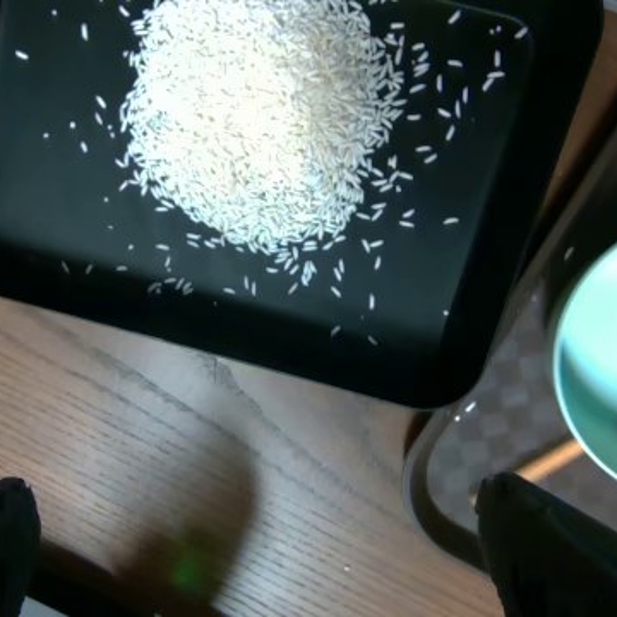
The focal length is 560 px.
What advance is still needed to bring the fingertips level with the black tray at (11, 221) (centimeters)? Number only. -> 21
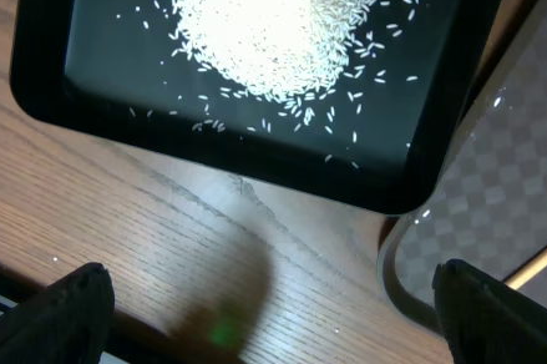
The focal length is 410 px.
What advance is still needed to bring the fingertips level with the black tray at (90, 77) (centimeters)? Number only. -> 21
